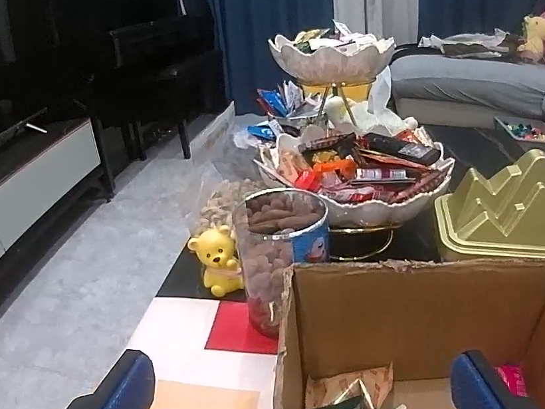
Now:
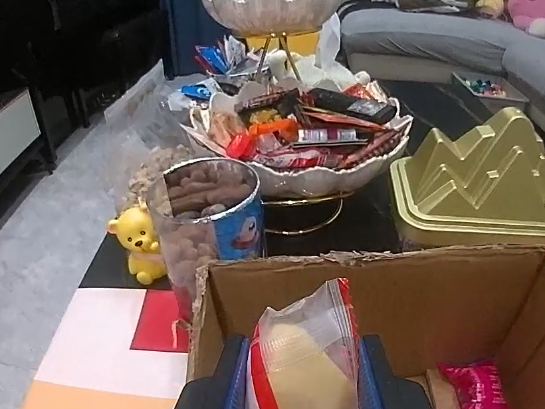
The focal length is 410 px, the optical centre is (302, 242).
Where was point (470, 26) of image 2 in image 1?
[511, 71]
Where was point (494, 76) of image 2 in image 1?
[534, 120]
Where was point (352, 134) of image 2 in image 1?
[402, 173]
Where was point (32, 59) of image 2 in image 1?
[95, 91]
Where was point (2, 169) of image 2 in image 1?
[63, 193]
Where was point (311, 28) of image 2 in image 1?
[367, 79]
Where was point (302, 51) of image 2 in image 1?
[355, 97]
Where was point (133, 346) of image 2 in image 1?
[207, 347]
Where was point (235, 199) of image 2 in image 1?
[305, 224]
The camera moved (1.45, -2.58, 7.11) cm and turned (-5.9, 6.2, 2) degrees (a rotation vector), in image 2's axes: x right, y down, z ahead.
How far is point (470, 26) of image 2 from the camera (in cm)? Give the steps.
Match in image 1: (511, 71)
Lens distortion: too large to triangulate
Depth ≈ 164.8 cm
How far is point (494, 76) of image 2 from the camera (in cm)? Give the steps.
Match in image 1: (534, 120)
Lens distortion: too large to triangulate
Depth ≈ 165.7 cm
